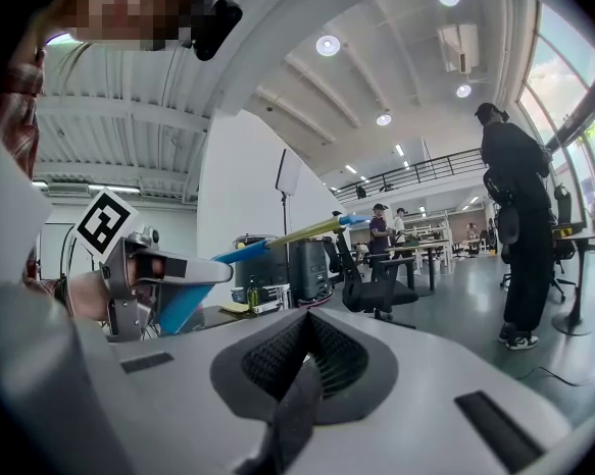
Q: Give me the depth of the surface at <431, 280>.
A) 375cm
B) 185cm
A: B
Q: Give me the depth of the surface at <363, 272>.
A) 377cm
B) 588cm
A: A
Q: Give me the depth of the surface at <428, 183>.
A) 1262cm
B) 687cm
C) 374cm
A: C
